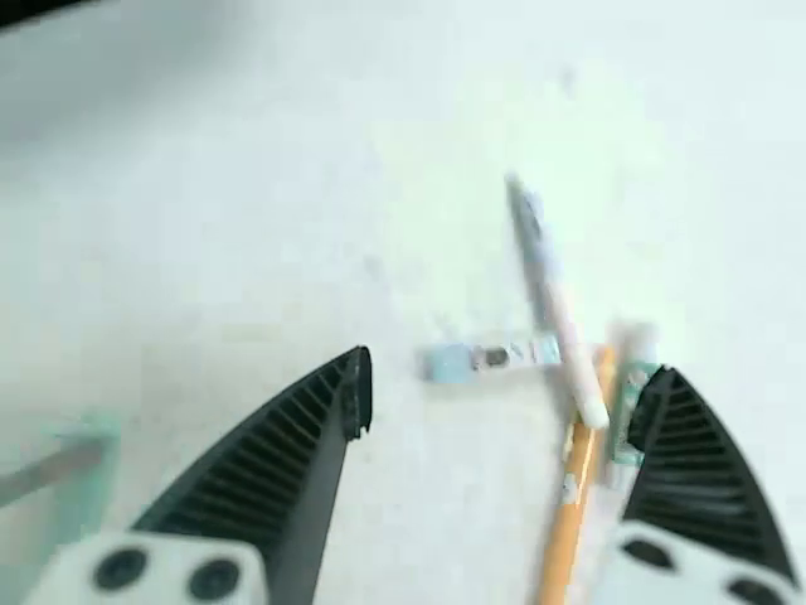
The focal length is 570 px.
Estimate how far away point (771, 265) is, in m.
0.273
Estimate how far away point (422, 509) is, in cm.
26.4
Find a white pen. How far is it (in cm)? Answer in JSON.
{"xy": [574, 353], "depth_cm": 25.8}
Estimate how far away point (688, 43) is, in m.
0.316
